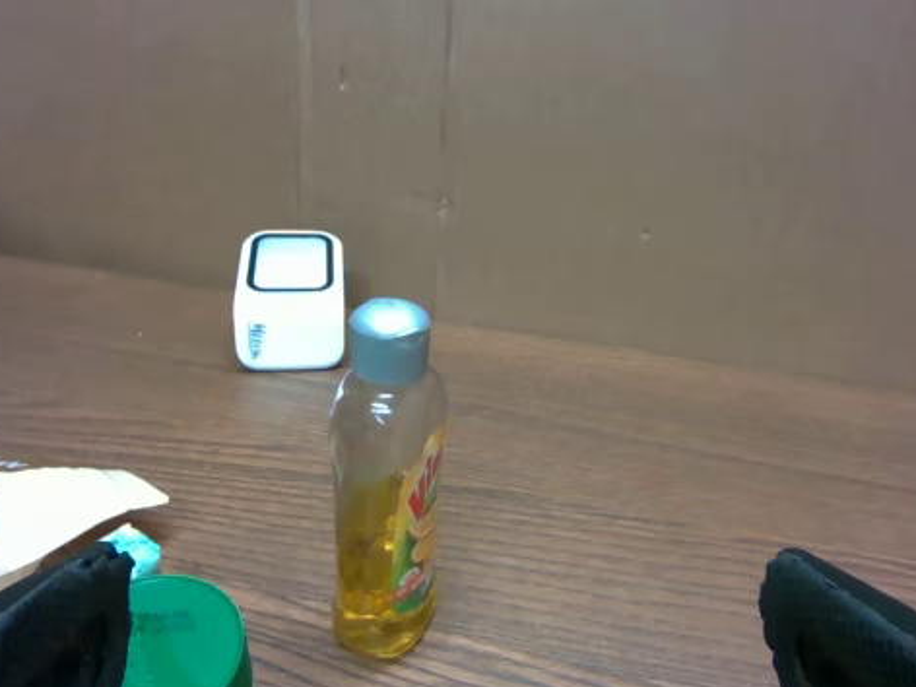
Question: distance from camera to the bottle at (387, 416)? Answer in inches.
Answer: 9.5 inches

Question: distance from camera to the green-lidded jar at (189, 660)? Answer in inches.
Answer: 7.5 inches

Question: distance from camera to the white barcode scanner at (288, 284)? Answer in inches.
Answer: 21.0 inches

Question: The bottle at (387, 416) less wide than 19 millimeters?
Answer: No

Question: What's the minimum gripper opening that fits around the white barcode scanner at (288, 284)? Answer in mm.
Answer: 87 millimeters

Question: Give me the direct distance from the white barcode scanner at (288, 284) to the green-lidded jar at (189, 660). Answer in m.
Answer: 0.378 meters

